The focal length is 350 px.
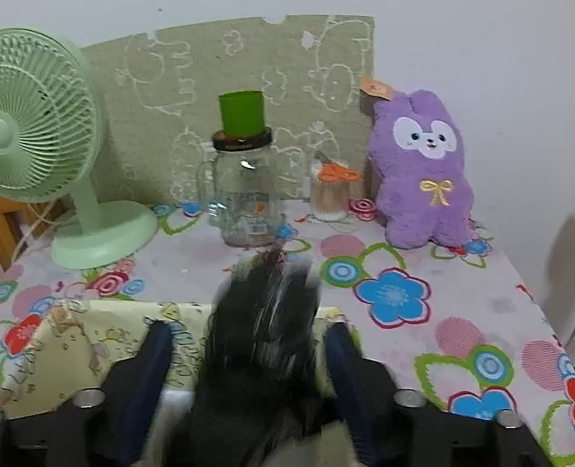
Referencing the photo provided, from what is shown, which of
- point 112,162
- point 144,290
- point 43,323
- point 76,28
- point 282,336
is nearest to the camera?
point 282,336

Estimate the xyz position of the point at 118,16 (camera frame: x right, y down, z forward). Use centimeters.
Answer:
(-24.4, -33.1, 41.4)

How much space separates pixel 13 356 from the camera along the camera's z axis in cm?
27.4

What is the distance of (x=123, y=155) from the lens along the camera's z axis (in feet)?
1.747

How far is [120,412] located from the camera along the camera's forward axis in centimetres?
6.6

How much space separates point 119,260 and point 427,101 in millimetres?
482

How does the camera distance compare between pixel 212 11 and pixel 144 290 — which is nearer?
pixel 144 290

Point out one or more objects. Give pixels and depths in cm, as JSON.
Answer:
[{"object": "worktop", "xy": [452, 307], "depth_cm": 33.8}, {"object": "yellow fabric bin", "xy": [90, 346], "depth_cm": 22.5}]

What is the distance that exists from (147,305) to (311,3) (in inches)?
17.39

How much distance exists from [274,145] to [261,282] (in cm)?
44.2

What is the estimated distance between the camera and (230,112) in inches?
14.73

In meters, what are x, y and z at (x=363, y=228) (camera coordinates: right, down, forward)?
(0.104, -0.006, 0.478)

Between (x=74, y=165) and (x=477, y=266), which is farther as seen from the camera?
(x=477, y=266)

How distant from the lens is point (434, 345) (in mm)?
297

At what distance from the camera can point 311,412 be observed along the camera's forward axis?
0.317 ft

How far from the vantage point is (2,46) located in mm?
232

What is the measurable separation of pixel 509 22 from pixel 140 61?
58.6 centimetres

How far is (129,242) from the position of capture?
0.450 metres
